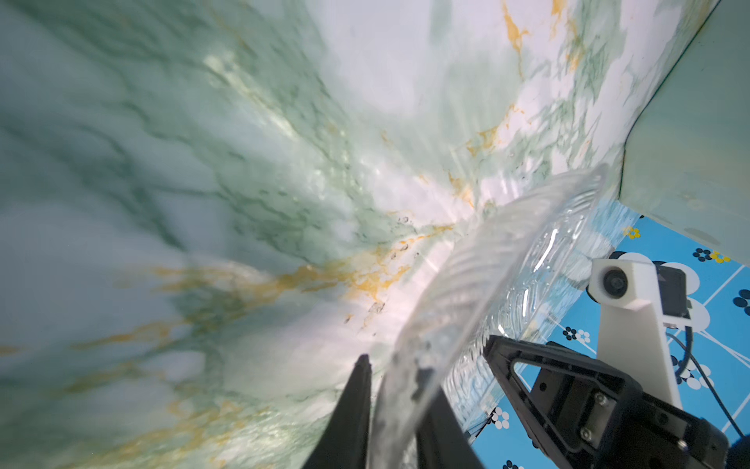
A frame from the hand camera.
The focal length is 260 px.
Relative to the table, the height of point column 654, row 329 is nine centimetres.
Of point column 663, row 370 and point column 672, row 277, point column 663, row 370 is higher.
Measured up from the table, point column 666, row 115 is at two centimetres.
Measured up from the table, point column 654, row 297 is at eight centimetres.
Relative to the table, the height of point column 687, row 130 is four centimetres.
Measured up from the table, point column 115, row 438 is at zero centimetres.
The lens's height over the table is six centimetres.
